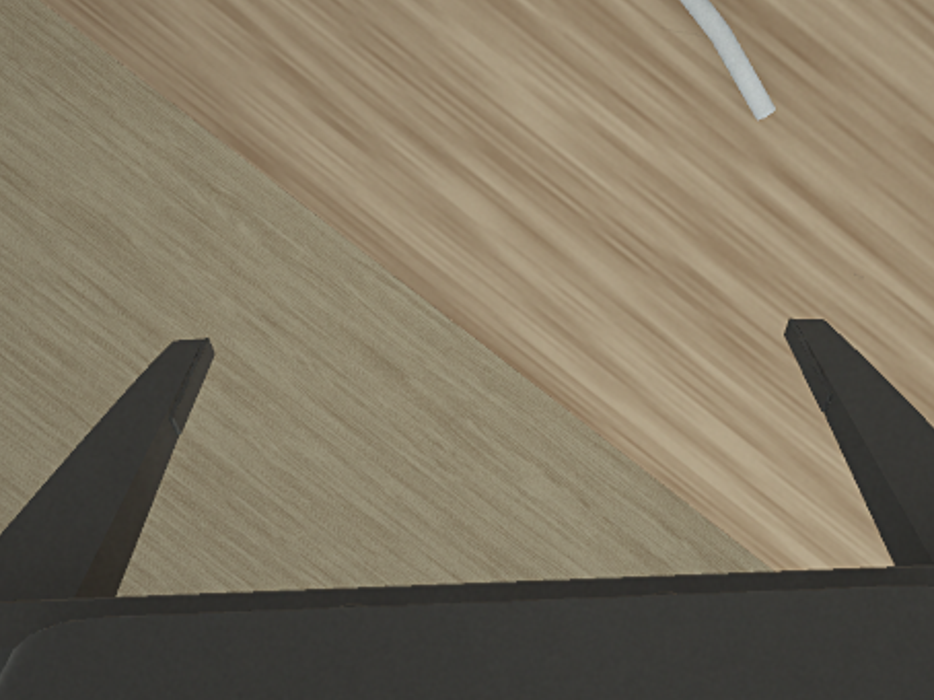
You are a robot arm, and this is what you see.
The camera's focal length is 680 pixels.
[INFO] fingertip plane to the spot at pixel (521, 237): 4.7in
